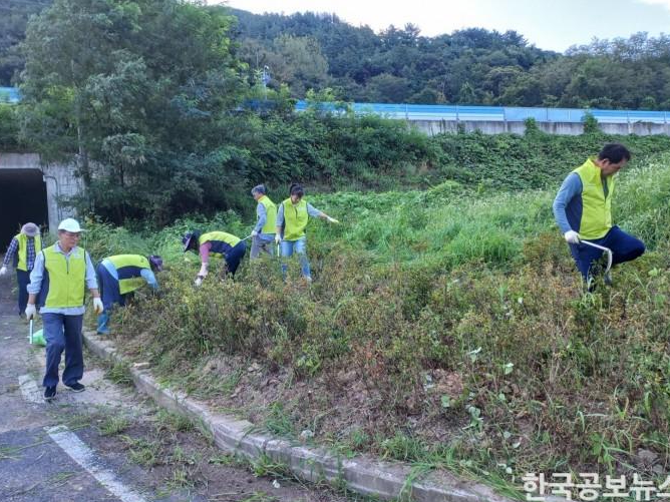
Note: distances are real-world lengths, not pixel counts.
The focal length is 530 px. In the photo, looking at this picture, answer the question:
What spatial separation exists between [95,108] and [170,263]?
606 cm

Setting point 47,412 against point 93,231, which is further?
point 93,231

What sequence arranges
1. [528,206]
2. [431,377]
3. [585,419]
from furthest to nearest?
[528,206] > [431,377] > [585,419]

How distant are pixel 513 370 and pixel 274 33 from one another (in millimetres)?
83569

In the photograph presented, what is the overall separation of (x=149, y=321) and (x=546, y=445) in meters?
4.78

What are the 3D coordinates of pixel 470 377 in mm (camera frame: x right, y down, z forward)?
(895, 832, 3496)

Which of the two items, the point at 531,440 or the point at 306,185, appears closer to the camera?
the point at 531,440

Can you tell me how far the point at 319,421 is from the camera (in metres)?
3.70

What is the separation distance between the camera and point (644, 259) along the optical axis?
510 cm

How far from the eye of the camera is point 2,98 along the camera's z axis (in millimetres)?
15404

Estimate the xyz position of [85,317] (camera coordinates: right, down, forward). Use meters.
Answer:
(-3.66, 0.97, 7.77)

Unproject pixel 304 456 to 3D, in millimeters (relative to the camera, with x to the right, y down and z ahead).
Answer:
(-195, 1306, 3374)

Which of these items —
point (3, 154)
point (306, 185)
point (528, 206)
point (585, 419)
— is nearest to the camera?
point (585, 419)

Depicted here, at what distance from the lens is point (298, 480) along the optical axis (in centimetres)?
336

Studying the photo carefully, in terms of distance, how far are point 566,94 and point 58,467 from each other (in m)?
49.4

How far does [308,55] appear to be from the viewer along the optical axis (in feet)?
197

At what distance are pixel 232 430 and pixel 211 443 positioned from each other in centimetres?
23

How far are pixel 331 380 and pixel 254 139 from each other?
1156 centimetres

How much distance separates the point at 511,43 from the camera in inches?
3034

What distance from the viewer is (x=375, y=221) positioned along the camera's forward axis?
386 inches

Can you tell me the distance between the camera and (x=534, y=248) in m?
5.99

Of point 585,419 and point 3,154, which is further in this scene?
point 3,154

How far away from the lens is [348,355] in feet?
13.6
